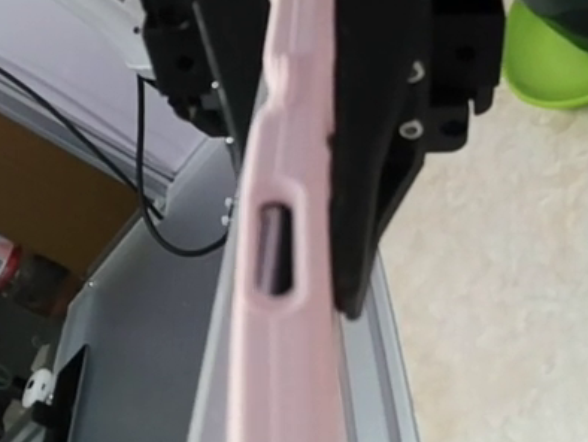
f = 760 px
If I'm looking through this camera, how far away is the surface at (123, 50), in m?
Roughly 0.526 m.

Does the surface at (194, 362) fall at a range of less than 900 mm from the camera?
Yes

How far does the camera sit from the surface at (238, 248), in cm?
About 11.0 cm.

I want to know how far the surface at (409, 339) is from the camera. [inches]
Somewhere near 16.4 in.

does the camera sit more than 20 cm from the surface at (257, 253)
No

